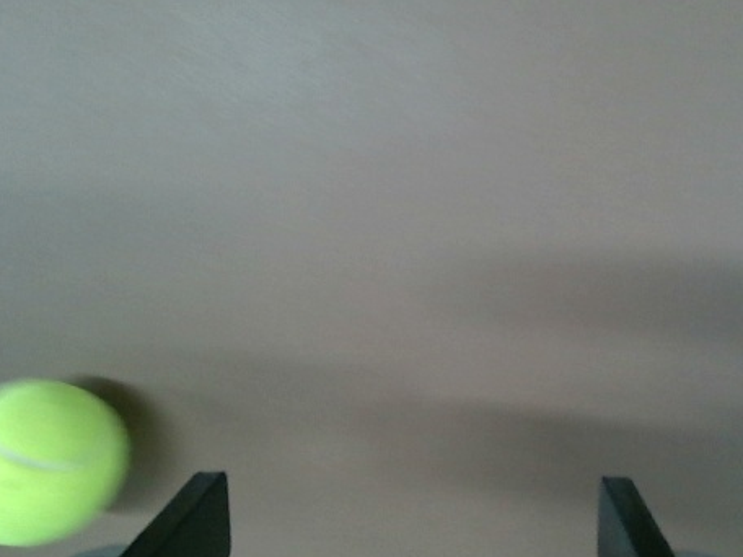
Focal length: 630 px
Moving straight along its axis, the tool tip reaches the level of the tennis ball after 3in.
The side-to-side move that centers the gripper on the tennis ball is 6in to the left.
